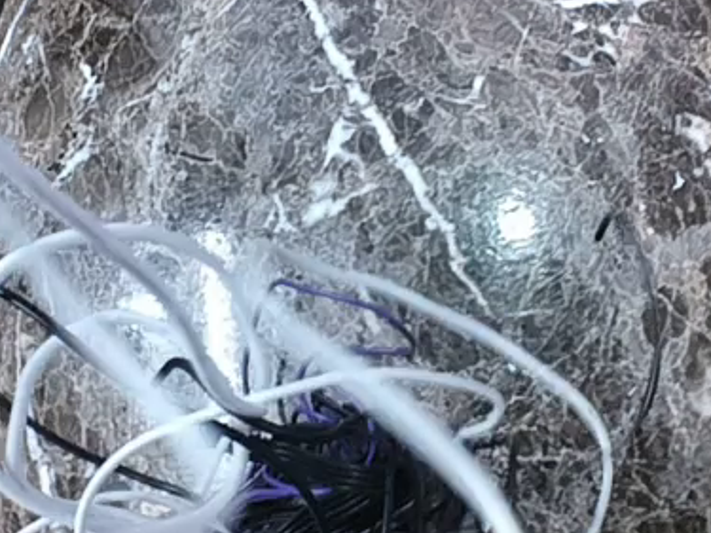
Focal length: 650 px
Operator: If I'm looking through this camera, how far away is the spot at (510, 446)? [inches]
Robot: Looks like 7.1 inches.
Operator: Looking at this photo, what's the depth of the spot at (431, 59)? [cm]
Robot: I'd say 24.1 centimetres.
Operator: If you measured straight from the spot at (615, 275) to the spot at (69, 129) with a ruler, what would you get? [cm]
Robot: About 24.0 centimetres apart.
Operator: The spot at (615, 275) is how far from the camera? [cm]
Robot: Close to 19.1 centimetres.
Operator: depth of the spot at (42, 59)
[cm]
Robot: It's roughly 30.7 centimetres from the lens.
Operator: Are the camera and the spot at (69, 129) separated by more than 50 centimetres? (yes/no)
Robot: no
